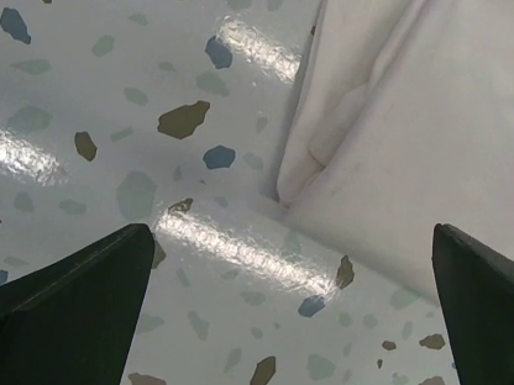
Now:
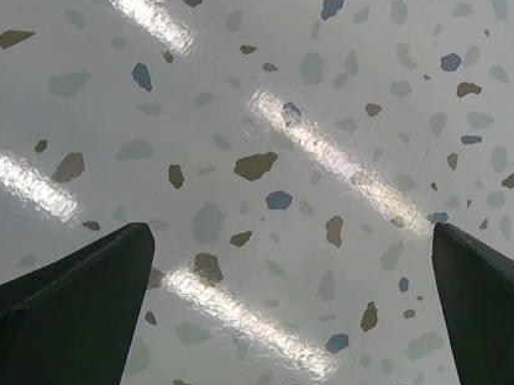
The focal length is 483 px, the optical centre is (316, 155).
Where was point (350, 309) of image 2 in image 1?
[321, 268]
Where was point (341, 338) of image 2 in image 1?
[315, 301]
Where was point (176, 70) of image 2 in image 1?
[59, 12]
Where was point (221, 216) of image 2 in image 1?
[151, 185]
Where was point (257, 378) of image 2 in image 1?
[225, 356]
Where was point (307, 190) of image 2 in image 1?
[252, 141]
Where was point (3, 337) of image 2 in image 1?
on the gripper
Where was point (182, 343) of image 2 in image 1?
hidden
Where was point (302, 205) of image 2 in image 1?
[248, 159]
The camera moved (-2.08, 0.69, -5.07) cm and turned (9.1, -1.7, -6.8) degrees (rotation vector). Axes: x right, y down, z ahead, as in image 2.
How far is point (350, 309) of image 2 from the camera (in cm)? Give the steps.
Same point in image 1: (321, 268)
Lens distortion: small
Without the rotation = (321, 268) rotated by (-9.1, 1.7, 6.8) degrees = (317, 353)
Shift in y = 353 − 309 = 44 px
Pixels from centre = 353 − 155 = 198 px
Depth = (focal length × move down − pixels from centre × move ahead) / shift = (483 × 0.69 − 198 × (-5.07)) / 44 = (333.27 − (-1003.86)) / 44 = 1337.13 / 44 = 30.4 cm
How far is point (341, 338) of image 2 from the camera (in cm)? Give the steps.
Same point in image 1: (315, 301)
Lens distortion: small
Without the rotation = (315, 301) rotated by (-9.1, 1.7, 6.8) degrees = (307, 389)
Shift in y = 389 − 338 = 51 px
Pixels from centre = 389 − 155 = 234 px
Depth = (focal length × move down − pixels from centre × move ahead) / shift = (483 × 0.69 − 234 × (-5.07)) / 51 = (333.27 − (-1186.38)) / 51 = 1519.65 / 51 = 29.8 cm
